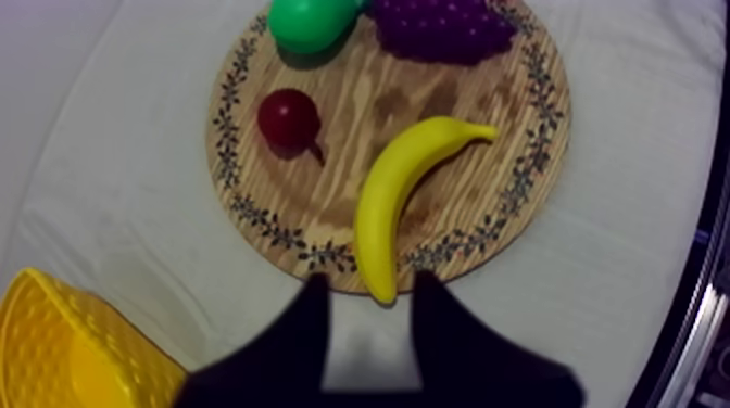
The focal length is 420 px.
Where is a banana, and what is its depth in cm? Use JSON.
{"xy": [397, 190], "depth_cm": 30.5}
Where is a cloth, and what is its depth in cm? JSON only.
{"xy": [130, 185], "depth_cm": 41.8}
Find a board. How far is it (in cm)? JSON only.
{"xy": [467, 212], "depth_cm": 32.1}
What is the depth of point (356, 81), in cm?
37.5
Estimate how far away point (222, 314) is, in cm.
36.1
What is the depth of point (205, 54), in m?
0.428
